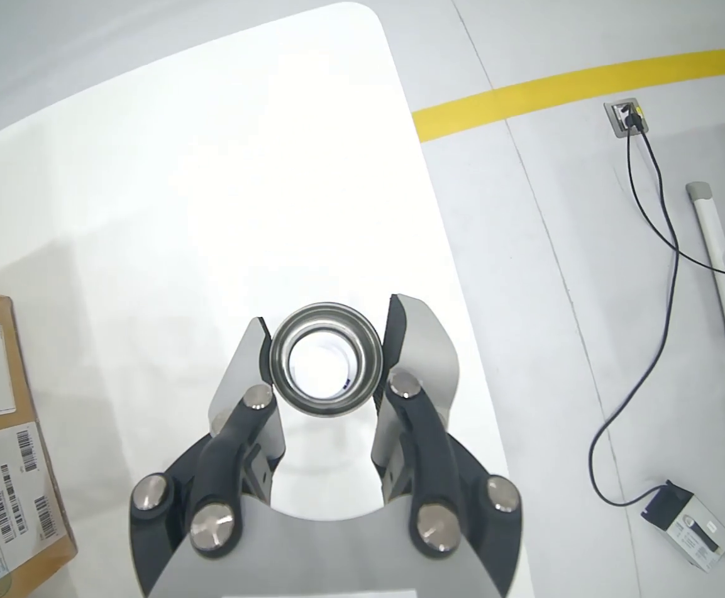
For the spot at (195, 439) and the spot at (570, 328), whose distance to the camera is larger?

spot at (570, 328)

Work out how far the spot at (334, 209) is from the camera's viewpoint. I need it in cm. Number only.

23.4

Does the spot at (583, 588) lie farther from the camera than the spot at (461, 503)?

Yes.

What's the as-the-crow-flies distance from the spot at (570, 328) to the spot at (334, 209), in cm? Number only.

87.3

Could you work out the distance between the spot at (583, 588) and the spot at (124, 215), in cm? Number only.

130.6

